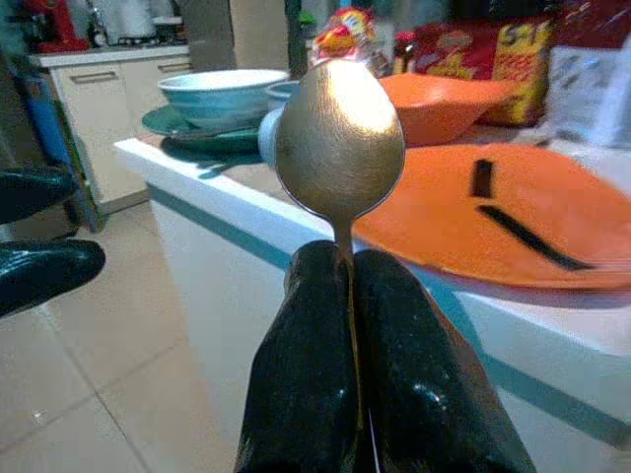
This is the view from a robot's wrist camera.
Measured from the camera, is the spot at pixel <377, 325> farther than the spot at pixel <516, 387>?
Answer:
No
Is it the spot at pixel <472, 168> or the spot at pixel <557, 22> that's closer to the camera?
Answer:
The spot at pixel <472, 168>
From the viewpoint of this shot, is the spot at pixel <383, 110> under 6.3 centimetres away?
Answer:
No
